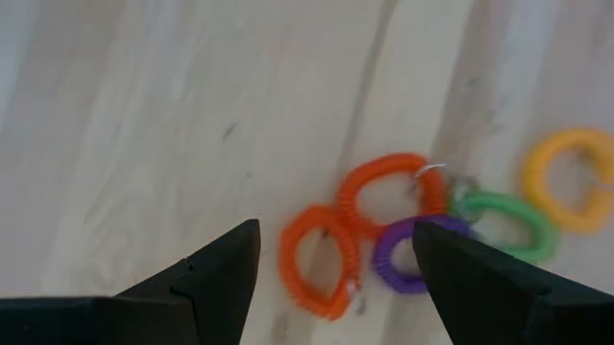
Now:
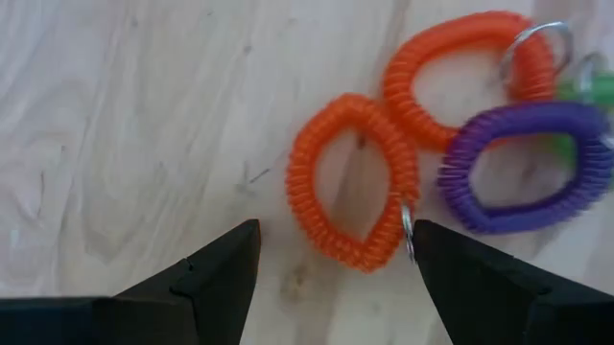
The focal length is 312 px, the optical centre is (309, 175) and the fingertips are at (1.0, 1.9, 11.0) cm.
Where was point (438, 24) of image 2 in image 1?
[371, 160]
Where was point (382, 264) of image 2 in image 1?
[340, 316]
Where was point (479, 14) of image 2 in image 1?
[395, 155]
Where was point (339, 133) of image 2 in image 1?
[310, 230]
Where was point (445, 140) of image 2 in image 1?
[376, 235]
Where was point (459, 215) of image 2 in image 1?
[387, 281]
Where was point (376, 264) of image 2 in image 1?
[336, 315]
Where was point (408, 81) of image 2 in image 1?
[352, 198]
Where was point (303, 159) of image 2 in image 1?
[287, 246]
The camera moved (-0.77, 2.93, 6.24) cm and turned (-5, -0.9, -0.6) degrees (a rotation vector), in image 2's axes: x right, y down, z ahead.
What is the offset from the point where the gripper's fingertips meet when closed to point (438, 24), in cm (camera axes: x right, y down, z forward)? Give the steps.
Match in image 1: (371, 160)
Lens distortion: small
Without the rotation = (371, 160) rotated by (5, 0.9, 0.6) degrees = (377, 133)
Parallax in y = 133 − 24 = 109 px
Pixels from centre = 133 − 175 = -42 px
Depth = (focal length × move down − pixels from centre × move ahead) / parallax = (312 × 2.93 − (-42) × 6.24) / 109 = (914.16 − (-262.08)) / 109 = 1176.24 / 109 = 10.8 cm
Right of the camera = (x − centre x) × depth / focal length = (438 − 309) × 10.8 / 312 = 4.5 cm
Down from the camera = (y − centre y) × depth / focal length = (24 − 175) × 10.8 / 312 = -5.2 cm
Offset = (right, down, depth) − fingertips = (4.5, -5.2, 10.8) − (1.0, 1.9, 11.0) = (3.5, -7.1, -0.2) cm
Is that point where the fingertips would close? no
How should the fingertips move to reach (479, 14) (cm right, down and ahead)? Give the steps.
Match in image 1: (395, 155)
Lens distortion: small
Without the rotation = (395, 155) rotated by (5, 0.9, 0.6) degrees = (401, 128)
Parallax in y = 128 − 14 = 114 px
Pixels from centre = 128 − 175 = -47 px
Depth = (focal length × move down − pixels from centre × move ahead) / parallax = (312 × 2.93 − (-47) × 6.24) / 114 = (914.16 − (-293.28)) / 114 = 1207.44 / 114 = 10.6 cm
Right of the camera = (x − centre x) × depth / focal length = (479 − 309) × 10.6 / 312 = 5.8 cm
Down from the camera = (y − centre y) × depth / focal length = (14 − 175) × 10.6 / 312 = -5.5 cm
Offset = (right, down, depth) − fingertips = (5.8, -5.5, 10.6) − (1.0, 1.9, 11.0) = (4.8, -7.4, -0.4) cm
Is that point where the fingertips would close? no
